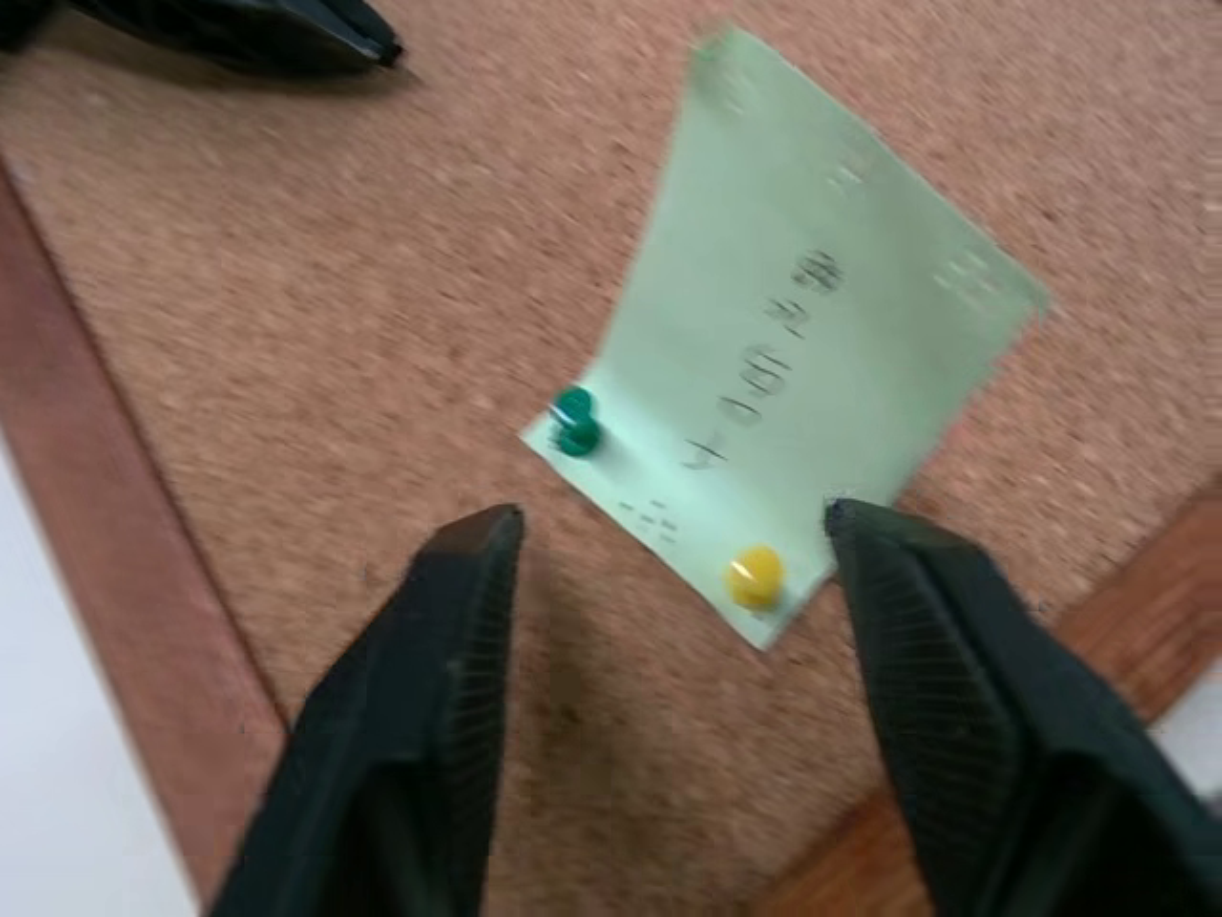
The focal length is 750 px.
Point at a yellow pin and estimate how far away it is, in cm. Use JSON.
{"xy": [757, 572], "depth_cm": 10.7}
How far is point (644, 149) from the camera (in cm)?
15.4
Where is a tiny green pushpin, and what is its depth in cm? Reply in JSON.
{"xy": [579, 434], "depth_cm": 11.9}
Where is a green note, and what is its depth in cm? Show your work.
Pixel: (812, 316)
Edges: (598, 505), (896, 156)
Size in the image = sqrt((896 - 598)**2 + (505 - 156)**2) = 459 px
Actual size ~ 6.4 cm
Depth = focal length * actual size / size in the image = 750 * 6.4 / 459 = 10.5 cm
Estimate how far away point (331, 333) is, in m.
0.132
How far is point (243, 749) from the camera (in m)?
0.102
